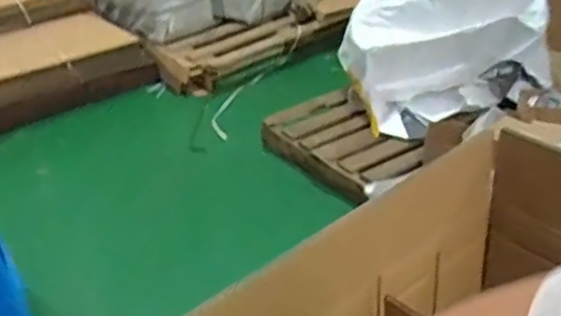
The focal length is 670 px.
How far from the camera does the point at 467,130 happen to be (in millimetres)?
2303

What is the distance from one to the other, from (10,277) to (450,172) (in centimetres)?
140.8

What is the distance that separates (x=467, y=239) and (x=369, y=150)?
4.979 ft

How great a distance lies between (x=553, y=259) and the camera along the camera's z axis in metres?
0.660

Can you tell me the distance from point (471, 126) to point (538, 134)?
0.457 m

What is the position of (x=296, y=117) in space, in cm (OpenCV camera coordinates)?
(6.0, -14.8, 245.1)

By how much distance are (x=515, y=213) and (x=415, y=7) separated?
6.172ft

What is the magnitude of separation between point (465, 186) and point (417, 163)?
58.28 inches

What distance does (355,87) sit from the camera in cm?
244.0

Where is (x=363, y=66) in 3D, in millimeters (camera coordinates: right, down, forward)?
(297, -327, 2366)

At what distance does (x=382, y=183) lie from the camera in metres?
2.048

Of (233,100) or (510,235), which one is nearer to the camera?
(510,235)

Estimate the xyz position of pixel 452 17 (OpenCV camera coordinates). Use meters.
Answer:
(0.659, -0.537, 2.524)

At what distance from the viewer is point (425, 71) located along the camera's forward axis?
2354 millimetres

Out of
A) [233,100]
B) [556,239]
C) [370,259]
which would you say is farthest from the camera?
[233,100]

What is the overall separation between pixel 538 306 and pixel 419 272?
327 millimetres

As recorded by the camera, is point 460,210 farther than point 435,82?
No

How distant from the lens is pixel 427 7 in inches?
95.80

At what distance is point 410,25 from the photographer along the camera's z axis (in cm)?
247.8

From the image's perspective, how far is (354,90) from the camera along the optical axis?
2430 millimetres

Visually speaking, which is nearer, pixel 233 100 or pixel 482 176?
pixel 482 176

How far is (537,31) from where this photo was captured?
7.578 feet

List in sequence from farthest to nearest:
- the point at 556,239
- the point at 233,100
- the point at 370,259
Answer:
the point at 233,100
the point at 556,239
the point at 370,259
